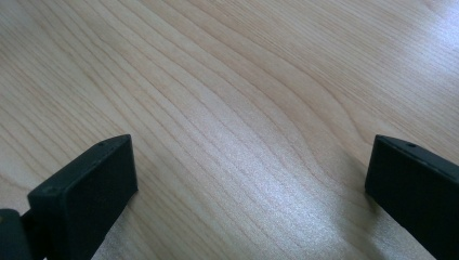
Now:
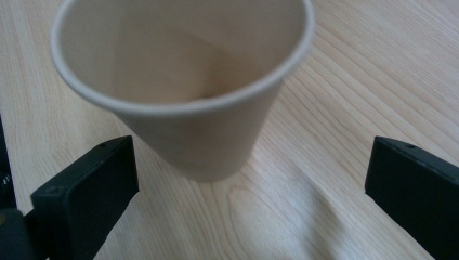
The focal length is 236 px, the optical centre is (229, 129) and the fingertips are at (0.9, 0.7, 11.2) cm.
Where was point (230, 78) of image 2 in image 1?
out of view
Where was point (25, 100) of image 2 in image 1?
out of view
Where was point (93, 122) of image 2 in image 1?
out of view
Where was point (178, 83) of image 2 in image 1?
out of view
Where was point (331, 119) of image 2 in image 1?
[93, 35]
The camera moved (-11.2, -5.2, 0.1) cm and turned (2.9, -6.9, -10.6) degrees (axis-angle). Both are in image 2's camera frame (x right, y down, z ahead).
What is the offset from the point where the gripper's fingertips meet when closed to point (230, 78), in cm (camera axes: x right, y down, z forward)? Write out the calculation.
Same point in image 1: out of view, so can't triangulate
Depth: about 14.0 cm
Right of the camera = (x - centre x) * depth / focal length = (230 - 229) * 14.0 / 236 = 0.1 cm
Down from the camera = (y - centre y) * depth / focal length = (78 - 129) * 14.0 / 236 = -3.0 cm
From the fingertips = (right, down, depth) - fingertips = (0.1, -3.0, 14.0) - (0.9, 0.7, 11.2) = (-0.8, -3.7, 2.8) cm
Would closing now pinch that exact spot? no
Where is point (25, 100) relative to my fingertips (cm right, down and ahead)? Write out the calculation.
Same point in image 1: out of view, so can't triangulate
Depth: about 15.8 cm
Right of the camera: about -13.8 cm
Down from the camera: about -2.0 cm
From the fingertips = (right, down, depth) - fingertips = (-13.8, -2.0, 15.8) - (0.9, 0.7, 11.2) = (-14.7, -2.7, 4.6) cm
Would closing now pinch that exact spot? no
